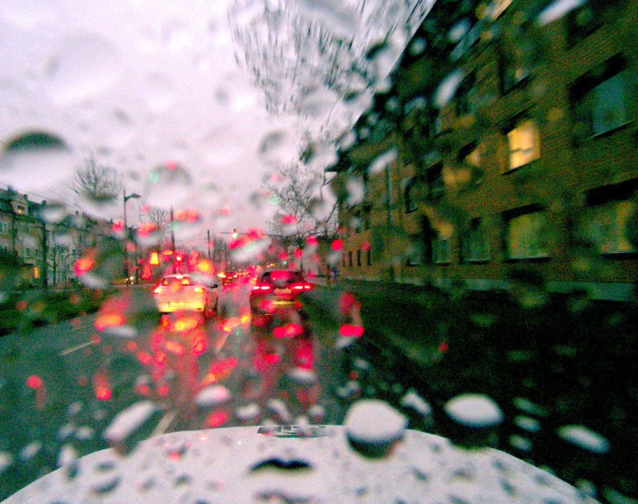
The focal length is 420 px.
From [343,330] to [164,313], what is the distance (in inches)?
220

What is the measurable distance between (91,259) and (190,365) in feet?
37.9

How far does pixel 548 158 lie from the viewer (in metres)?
15.3

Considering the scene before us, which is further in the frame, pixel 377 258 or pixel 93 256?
pixel 377 258

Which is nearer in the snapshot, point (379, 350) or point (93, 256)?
point (379, 350)

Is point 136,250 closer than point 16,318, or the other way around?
point 16,318

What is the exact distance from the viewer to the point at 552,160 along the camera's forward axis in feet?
49.5

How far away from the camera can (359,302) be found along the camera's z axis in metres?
16.8

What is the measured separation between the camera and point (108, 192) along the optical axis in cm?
2101

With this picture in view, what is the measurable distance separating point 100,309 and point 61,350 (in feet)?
32.9

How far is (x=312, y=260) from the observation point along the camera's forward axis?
38.0 ft

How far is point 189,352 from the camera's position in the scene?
40.9 ft

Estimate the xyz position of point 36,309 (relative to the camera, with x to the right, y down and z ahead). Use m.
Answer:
(-11.09, 2.20, 15.40)

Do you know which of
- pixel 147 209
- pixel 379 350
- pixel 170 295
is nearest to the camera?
pixel 379 350

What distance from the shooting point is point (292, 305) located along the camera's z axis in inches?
450

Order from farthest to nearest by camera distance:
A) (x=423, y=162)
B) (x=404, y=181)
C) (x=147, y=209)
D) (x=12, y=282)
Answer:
(x=12, y=282) > (x=147, y=209) > (x=404, y=181) > (x=423, y=162)

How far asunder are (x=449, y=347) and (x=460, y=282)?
15.3 meters

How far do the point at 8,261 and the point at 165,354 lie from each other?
68.1 metres

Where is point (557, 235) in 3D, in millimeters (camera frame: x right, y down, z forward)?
(7990, -522, 14926)

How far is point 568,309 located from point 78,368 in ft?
38.4

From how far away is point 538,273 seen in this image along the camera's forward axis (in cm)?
1590

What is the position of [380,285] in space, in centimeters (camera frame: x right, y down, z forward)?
(440, 250, 3147)

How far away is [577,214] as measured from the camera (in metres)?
14.4
